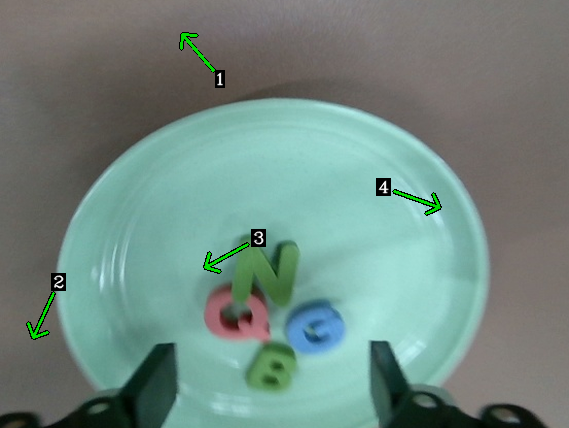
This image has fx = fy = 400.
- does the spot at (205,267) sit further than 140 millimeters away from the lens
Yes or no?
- Yes.
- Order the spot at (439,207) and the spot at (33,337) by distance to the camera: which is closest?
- The spot at (439,207).
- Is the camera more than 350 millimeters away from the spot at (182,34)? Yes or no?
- No.
